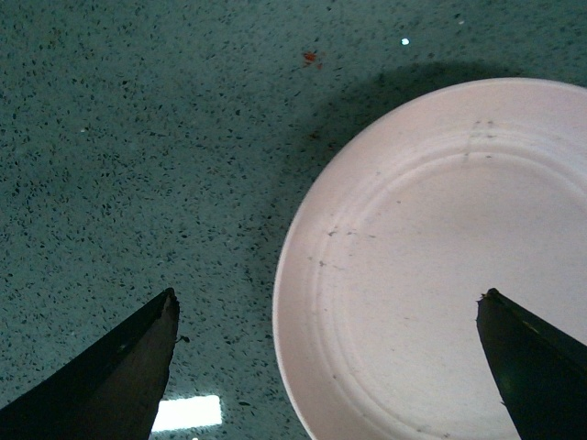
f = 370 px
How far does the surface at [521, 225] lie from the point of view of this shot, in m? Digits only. 0.203
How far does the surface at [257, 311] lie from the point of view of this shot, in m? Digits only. 0.209
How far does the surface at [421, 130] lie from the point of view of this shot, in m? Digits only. 0.184
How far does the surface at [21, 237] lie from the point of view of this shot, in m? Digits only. 0.210
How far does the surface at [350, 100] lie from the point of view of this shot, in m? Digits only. 0.206
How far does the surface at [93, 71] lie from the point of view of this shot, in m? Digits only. 0.208
